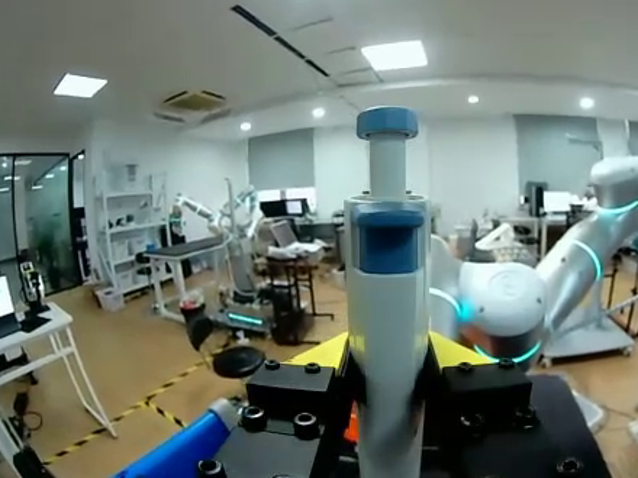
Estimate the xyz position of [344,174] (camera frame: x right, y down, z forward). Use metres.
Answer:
(0.453, -1.185, 5.586)

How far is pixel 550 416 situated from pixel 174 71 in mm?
3661

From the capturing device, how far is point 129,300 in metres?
3.71

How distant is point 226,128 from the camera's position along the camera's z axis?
515.7 cm

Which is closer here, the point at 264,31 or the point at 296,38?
the point at 264,31

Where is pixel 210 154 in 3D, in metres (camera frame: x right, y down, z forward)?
(-2.167, -1.588, 5.618)

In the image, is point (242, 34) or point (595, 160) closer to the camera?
point (242, 34)

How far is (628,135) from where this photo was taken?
10.457 feet

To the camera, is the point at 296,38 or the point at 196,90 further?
the point at 196,90

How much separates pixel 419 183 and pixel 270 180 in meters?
3.01

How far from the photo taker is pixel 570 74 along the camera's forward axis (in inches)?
91.52

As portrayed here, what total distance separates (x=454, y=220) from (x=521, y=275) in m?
5.03

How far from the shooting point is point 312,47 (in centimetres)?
249.1

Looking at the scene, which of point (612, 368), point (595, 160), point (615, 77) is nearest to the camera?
point (612, 368)

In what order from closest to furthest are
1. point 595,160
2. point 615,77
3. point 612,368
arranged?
point 612,368
point 615,77
point 595,160

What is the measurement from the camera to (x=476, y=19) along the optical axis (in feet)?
5.81

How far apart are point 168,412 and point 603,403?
261.5cm

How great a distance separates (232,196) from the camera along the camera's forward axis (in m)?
3.10

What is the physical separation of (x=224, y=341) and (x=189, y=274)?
9.210ft

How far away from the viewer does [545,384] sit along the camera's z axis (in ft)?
1.73

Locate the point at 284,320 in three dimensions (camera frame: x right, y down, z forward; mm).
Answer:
(-331, 749, 2770)

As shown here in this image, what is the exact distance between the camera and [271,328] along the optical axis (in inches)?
104.89

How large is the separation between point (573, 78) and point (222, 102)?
466.5 cm
